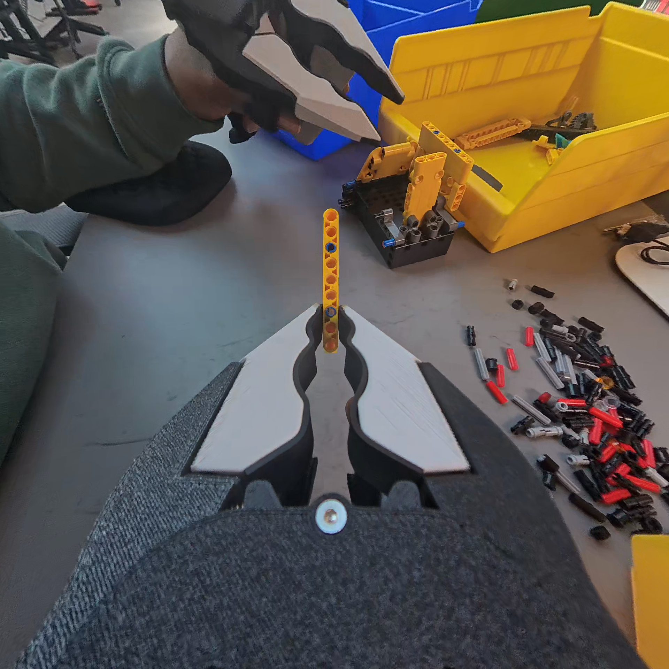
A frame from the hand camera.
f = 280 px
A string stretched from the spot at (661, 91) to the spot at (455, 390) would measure 47.2cm.
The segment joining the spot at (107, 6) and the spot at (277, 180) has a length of 535.0cm.
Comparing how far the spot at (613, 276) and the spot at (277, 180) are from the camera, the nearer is the spot at (613, 276).
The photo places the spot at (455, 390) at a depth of 8.4cm.
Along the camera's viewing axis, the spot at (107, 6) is 327.0cm out.
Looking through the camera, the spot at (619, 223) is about 27.8cm away.
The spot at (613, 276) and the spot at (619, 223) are 8.1cm apart.
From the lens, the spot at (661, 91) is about 30.1cm away.
